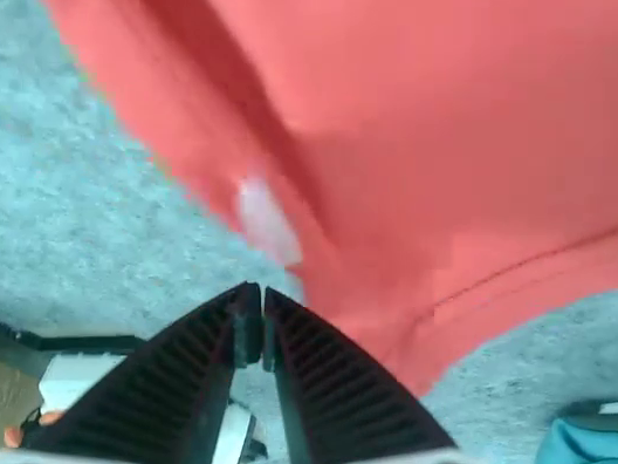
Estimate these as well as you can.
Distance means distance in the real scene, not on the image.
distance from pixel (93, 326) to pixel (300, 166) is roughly 13.9cm
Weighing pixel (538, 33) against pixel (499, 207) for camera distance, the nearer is pixel (538, 33).
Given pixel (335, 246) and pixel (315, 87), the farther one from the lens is pixel (335, 246).
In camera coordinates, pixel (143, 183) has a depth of 15.1cm.
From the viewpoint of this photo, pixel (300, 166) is 13.6cm away.
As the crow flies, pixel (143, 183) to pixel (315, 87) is 6.2cm.
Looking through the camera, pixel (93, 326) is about 22.5cm away.
